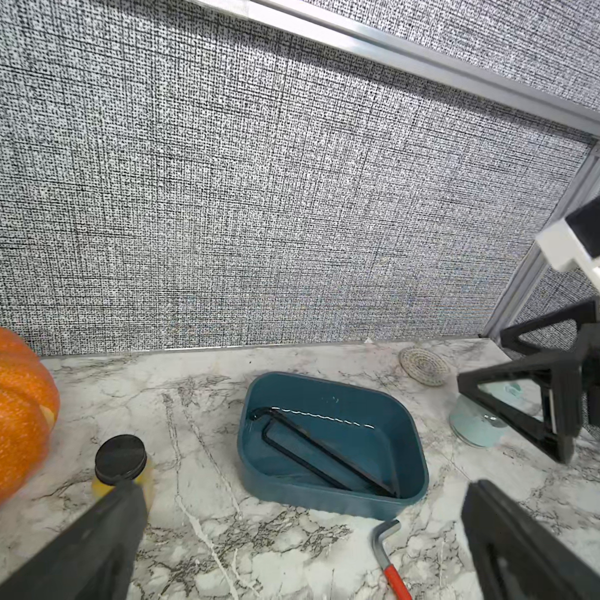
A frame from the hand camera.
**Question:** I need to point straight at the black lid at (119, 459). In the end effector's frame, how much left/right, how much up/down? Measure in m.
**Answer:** left: 0.164 meters and down: 0.170 meters

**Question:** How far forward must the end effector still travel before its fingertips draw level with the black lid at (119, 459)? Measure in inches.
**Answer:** about 6.0 inches

